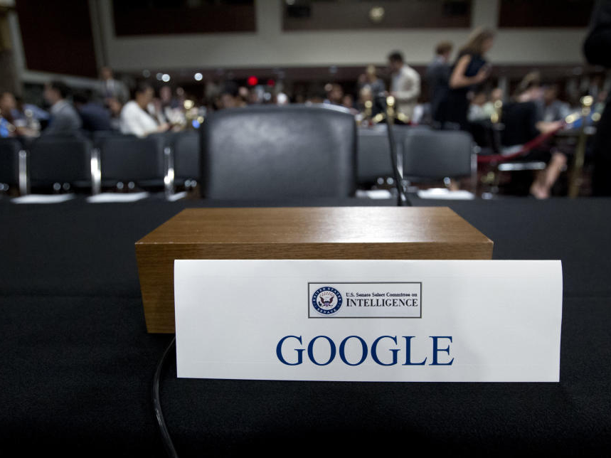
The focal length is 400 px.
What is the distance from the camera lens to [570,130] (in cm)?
301

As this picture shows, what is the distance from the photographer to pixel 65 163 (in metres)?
2.13

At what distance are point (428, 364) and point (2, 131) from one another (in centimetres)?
534

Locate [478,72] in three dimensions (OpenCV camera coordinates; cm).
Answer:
(123, -112, 286)

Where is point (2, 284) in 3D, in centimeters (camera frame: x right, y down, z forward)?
(-36, 7, 46)

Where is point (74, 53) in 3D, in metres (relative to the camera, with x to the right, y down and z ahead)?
(-4.90, -3.71, 8.32)

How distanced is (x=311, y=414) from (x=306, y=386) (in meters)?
0.03

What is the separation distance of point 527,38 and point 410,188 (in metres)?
8.53

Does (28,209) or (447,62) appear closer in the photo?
(28,209)

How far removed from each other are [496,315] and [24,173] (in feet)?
8.07

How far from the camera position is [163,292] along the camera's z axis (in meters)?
0.33

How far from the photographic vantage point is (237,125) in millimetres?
1012

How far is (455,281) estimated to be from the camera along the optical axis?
293 millimetres

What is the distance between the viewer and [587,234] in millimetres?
647

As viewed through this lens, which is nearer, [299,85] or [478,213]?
[478,213]

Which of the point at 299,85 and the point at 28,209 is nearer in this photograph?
the point at 28,209

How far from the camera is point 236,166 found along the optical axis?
103 cm

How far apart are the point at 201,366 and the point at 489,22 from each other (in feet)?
33.3

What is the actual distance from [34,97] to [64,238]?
8620 mm

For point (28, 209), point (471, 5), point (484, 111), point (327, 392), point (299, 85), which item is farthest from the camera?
point (299, 85)

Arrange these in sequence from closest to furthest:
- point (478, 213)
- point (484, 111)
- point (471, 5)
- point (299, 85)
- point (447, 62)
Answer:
point (478, 213), point (447, 62), point (484, 111), point (471, 5), point (299, 85)

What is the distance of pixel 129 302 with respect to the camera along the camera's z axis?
42cm

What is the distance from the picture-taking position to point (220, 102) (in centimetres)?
485
